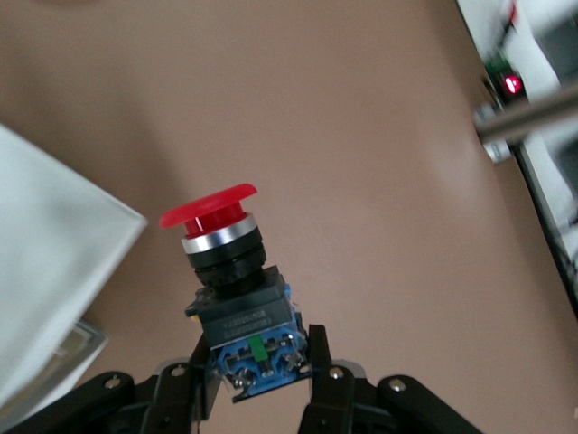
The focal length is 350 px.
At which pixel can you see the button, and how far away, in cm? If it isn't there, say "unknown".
(x=230, y=287), 13 centimeters
